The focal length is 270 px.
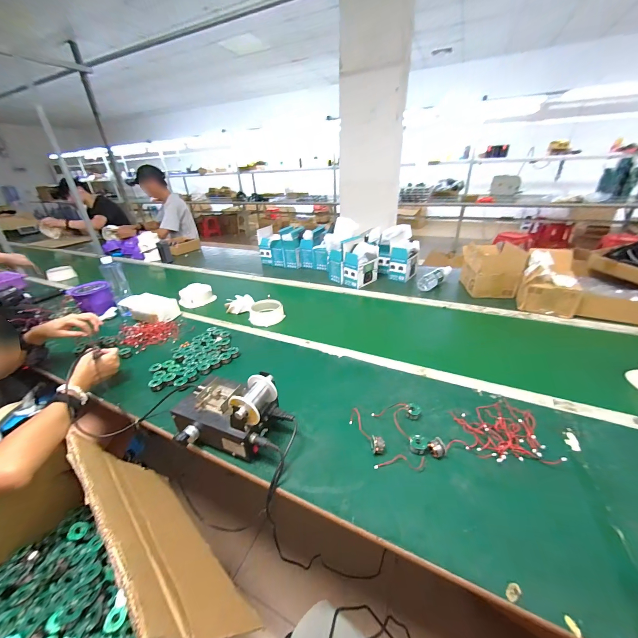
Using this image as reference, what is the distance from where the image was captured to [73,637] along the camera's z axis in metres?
0.426

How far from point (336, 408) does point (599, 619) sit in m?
0.453

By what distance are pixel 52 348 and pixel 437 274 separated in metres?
1.419

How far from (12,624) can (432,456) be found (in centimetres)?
74.9

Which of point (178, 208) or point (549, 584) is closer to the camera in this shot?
point (549, 584)

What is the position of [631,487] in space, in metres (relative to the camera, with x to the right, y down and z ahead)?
(0.532, 0.287, 0.465)

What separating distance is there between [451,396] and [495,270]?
27.75 inches

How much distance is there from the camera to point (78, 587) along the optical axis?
0.479 m

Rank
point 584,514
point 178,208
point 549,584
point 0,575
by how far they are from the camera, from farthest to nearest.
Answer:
point 178,208 > point 0,575 > point 584,514 > point 549,584

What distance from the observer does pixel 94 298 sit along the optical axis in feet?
3.656

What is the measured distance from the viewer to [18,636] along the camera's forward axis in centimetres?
42.8

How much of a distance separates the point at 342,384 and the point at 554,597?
0.460 meters

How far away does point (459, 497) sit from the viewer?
18.03 inches

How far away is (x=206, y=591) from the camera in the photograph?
1.533ft

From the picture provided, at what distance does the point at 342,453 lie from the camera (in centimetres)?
53.4

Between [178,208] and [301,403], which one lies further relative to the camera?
[178,208]

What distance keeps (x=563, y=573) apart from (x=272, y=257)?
1519 mm

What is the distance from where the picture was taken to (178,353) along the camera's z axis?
818mm

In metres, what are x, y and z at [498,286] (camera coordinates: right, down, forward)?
(0.731, -0.133, 1.113)

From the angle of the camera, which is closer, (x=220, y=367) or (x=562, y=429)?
(x=562, y=429)

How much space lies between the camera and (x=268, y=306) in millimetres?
1025

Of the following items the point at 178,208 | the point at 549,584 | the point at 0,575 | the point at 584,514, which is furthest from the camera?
the point at 178,208

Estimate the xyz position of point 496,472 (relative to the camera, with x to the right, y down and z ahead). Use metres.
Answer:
(0.318, 0.276, 0.490)
